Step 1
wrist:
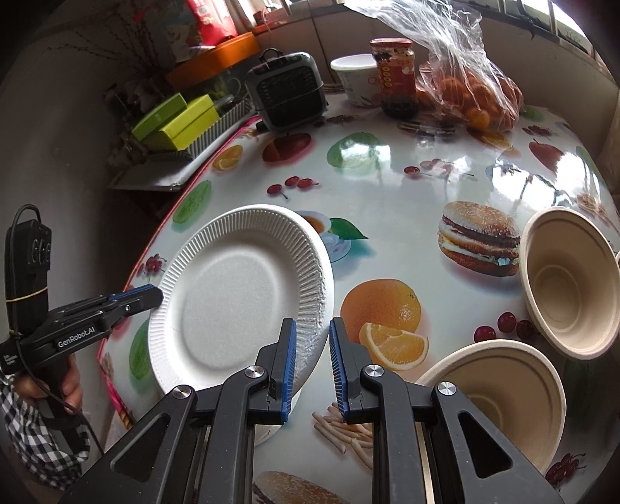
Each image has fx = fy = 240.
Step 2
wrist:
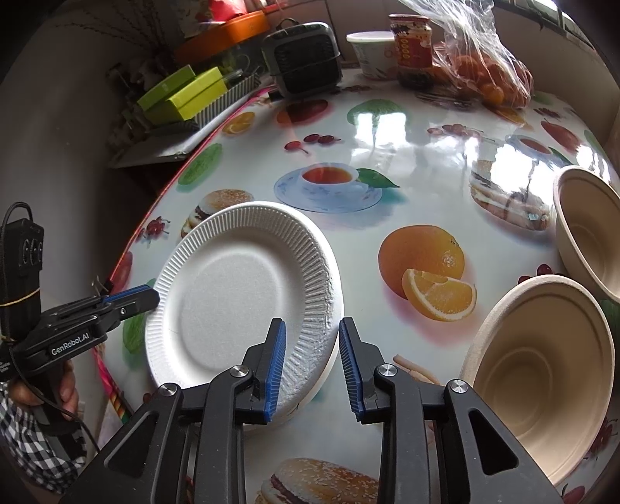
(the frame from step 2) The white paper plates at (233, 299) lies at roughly 16.8cm from the camera.
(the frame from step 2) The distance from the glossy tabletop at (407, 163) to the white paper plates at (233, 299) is 19.9cm.
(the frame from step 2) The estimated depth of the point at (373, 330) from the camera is 14.6cm.
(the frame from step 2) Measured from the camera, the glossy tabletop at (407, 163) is 20.5cm away.
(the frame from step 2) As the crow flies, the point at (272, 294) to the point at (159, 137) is 70.2cm.
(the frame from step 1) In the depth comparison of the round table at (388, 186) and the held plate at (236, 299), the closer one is the held plate.
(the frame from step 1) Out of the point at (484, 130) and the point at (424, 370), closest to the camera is the point at (424, 370).
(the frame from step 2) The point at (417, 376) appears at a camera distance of 12.3cm.
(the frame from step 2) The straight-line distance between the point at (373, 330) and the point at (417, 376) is 4.2cm.
